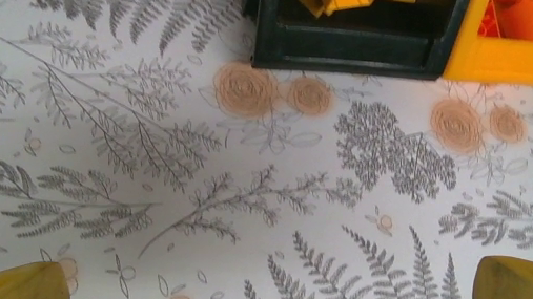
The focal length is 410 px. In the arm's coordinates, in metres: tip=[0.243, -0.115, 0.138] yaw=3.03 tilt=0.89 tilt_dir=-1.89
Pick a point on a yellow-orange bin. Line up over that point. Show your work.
Yellow-orange bin: at (511, 60)
Where the gripper would land: (208, 295)
Error right in the picture: about 0.179 m
Error up in the picture: about 0.135 m
Picture right, in the arm's axes = (cos(yaw), sin(yaw)) = (cos(3.03), sin(3.03)) = (-0.994, 0.111)
Picture up, in the arm's axes = (-sin(yaw), cos(yaw)) = (-0.111, -0.994)
Move = error right * picture right + error up * picture up = 0.179 * (-0.994, 0.111) + 0.135 * (-0.111, -0.994) = (-0.193, -0.114) m
New position = tip + move = (0.243, -0.115) + (-0.193, -0.114) = (0.050, -0.229) m
Length of the move = sqrt((-0.193)^2 + (-0.114)^2) = 0.224 m
Already lined up (within 0.02 m)? 0.224 >= 0.02, so no
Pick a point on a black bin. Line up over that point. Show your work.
Black bin: at (353, 44)
Where the gripper would land: (208, 295)
Error right in the picture: about 0.073 m
Error up in the picture: about 0.132 m
Picture right, in the arm's axes = (cos(yaw), sin(yaw)) = (cos(3.03), sin(3.03)) = (-0.994, 0.111)
Picture up, in the arm's axes = (-sin(yaw), cos(yaw)) = (-0.111, -0.994)
Move = error right * picture right + error up * picture up = 0.073 * (-0.994, 0.111) + 0.132 * (-0.111, -0.994) = (-0.087, -0.123) m
New position = tip + move = (0.243, -0.115) + (-0.087, -0.123) = (0.156, -0.238) m
Length of the move = sqrt((-0.087)^2 + (-0.123)^2) = 0.151 m
Already lined up (within 0.02 m)? 0.151 >= 0.02, so no
